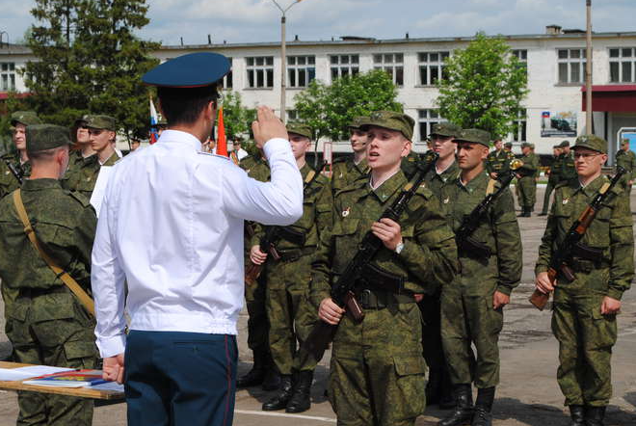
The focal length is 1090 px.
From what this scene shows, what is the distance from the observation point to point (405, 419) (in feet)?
19.1

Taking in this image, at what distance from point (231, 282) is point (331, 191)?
541 cm

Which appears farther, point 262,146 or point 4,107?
point 4,107

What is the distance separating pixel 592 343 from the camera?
314 inches

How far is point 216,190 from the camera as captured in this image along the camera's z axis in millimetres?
4182

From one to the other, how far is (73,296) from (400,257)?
6.81 feet

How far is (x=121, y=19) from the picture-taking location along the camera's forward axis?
222ft

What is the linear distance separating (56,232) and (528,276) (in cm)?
1344

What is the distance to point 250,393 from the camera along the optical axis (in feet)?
33.3

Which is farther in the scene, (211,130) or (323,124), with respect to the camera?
(323,124)

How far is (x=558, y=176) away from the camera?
31.0 metres

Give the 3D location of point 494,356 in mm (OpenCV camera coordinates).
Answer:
(1385, 1121, 8529)

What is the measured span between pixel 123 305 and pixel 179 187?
2.09ft

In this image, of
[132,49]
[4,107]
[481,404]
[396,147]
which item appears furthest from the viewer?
[4,107]

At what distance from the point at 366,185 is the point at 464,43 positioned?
229ft

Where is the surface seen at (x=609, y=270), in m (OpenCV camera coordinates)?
(2.15, 0.42, 8.03)

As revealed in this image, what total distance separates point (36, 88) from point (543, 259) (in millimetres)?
63123

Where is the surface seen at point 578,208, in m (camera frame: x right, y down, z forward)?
(1.95, -0.03, 8.13)

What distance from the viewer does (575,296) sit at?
805 centimetres

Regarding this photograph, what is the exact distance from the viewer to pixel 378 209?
6.04 m

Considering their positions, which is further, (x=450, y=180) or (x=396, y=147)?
(x=450, y=180)

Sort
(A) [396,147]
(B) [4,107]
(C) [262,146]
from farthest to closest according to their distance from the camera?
(B) [4,107]
(A) [396,147]
(C) [262,146]

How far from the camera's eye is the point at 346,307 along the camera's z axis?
591cm
